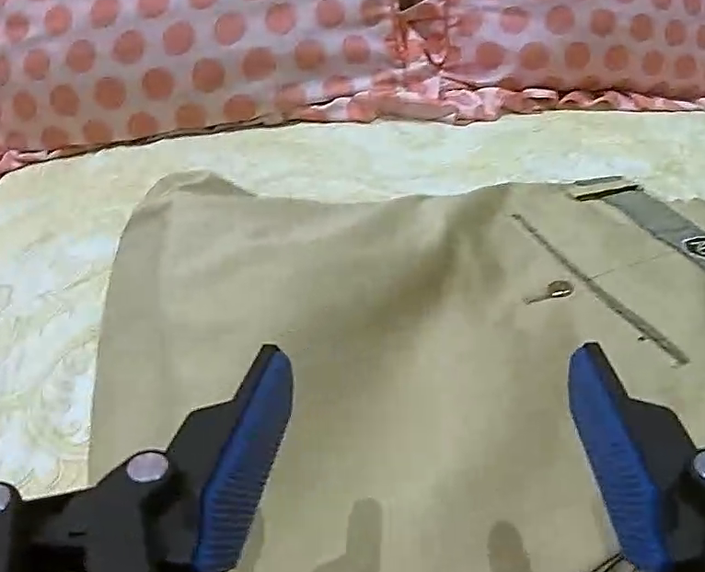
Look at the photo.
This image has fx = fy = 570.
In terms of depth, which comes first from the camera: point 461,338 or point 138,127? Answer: point 461,338
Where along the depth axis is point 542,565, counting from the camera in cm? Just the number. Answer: 14.2
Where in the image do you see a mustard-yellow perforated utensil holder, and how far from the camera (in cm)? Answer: no mustard-yellow perforated utensil holder in this image
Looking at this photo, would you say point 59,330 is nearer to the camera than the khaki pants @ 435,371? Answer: no
